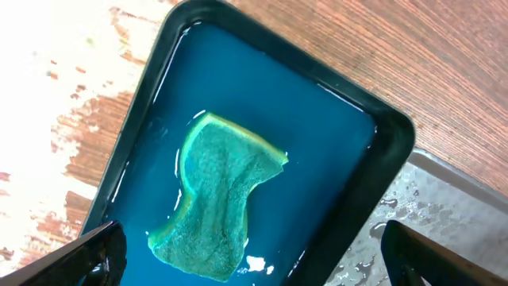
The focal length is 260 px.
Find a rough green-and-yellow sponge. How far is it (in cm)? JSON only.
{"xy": [230, 161], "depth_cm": 17.0}
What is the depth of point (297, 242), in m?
0.237
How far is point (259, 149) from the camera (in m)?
0.170
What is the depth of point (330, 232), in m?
0.224
